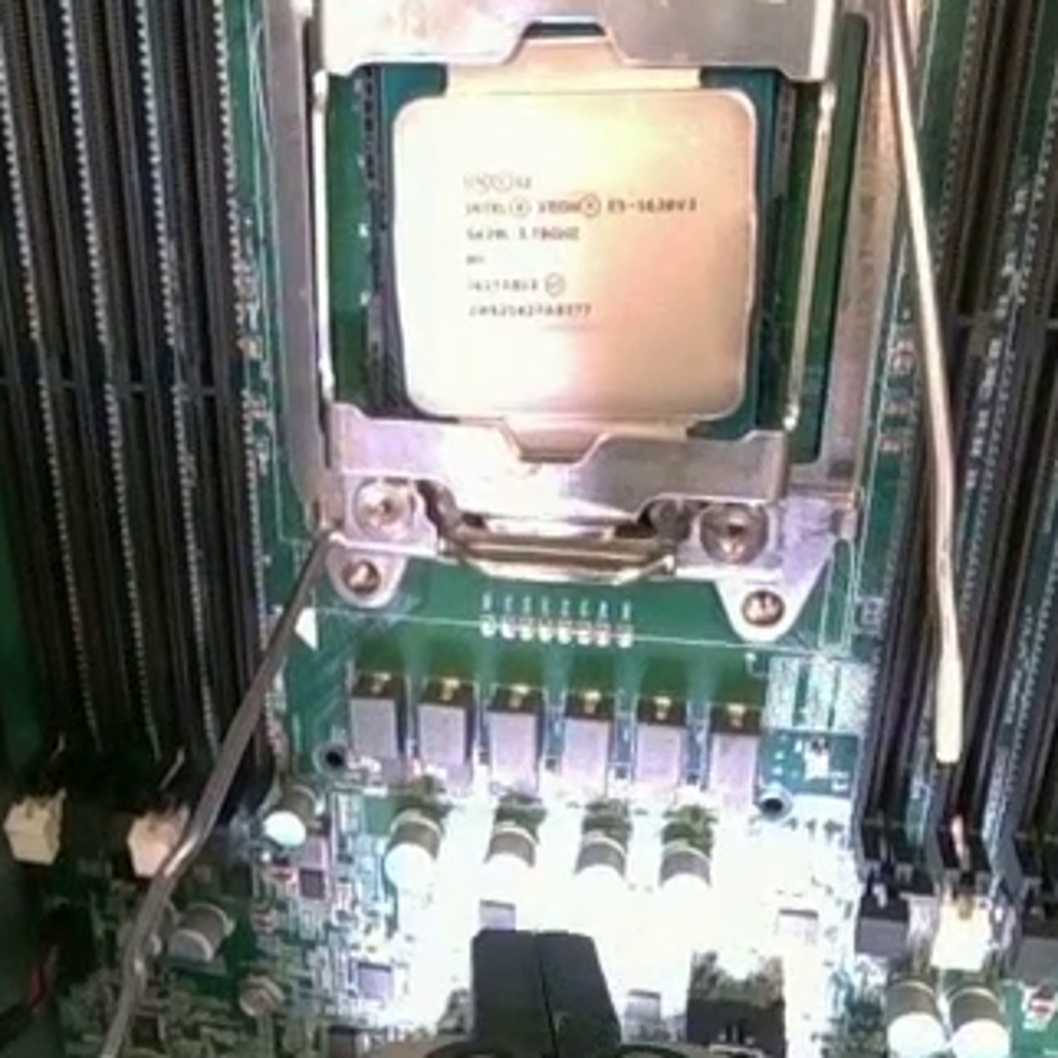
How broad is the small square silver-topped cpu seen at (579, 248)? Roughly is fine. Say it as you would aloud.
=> Forty-four millimetres
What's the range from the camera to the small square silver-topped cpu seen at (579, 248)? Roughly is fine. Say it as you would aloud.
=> One hundred fifty-five millimetres
